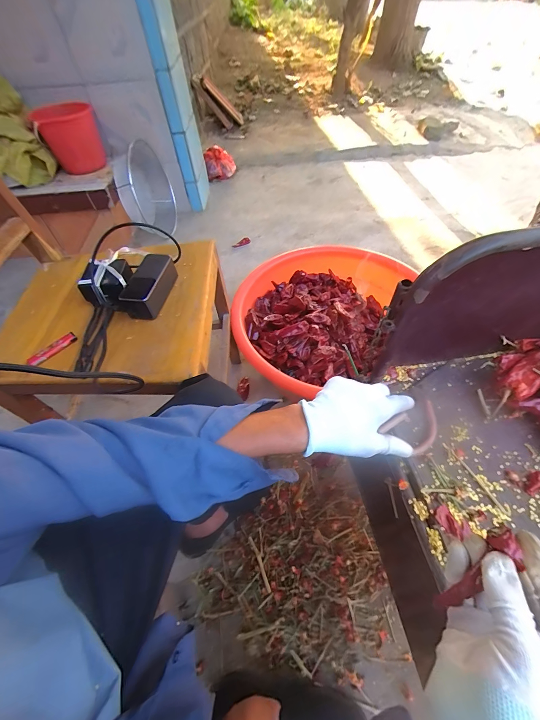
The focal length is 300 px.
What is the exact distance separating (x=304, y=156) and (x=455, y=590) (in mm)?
2205

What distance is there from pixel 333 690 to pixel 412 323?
2.188ft

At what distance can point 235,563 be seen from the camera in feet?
2.193

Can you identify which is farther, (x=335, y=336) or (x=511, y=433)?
(x=335, y=336)

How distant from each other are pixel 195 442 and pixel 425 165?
6.951 ft

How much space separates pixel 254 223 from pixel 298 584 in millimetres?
1421

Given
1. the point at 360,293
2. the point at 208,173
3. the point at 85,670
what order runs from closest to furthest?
the point at 85,670 < the point at 360,293 < the point at 208,173

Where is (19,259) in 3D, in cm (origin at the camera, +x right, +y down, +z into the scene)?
(-115.0, -45.9, 137.8)

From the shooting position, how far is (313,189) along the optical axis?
5.475 ft

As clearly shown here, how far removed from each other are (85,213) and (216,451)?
1361 millimetres

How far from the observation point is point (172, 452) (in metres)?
0.307

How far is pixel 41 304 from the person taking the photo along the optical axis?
0.593m

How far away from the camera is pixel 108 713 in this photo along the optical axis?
271 mm

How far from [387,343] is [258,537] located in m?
0.539

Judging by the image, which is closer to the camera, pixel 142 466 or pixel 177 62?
pixel 142 466

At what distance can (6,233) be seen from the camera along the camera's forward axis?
22.05 inches

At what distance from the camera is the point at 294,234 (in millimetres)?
1436

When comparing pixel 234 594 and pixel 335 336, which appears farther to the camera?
pixel 335 336

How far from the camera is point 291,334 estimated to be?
0.776 m

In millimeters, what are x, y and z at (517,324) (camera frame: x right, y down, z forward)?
(370, -53, 451)

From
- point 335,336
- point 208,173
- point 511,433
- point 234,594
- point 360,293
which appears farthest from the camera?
point 208,173

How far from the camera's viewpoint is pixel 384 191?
1.595 m

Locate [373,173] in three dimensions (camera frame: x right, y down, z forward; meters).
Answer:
(0.575, -1.038, 1.674)
